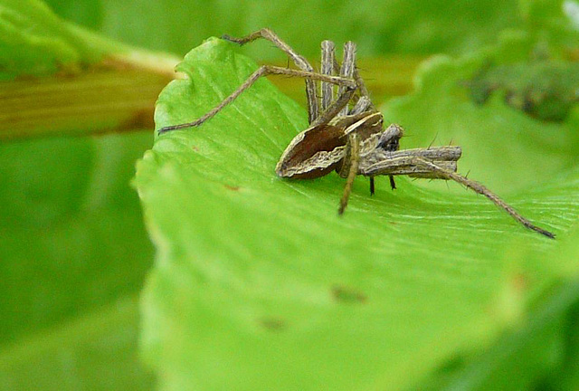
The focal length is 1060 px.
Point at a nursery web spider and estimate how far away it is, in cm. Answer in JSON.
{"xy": [348, 129], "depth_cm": 11.0}
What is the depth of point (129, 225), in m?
0.144
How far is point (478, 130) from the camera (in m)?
0.147
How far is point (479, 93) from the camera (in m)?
0.145
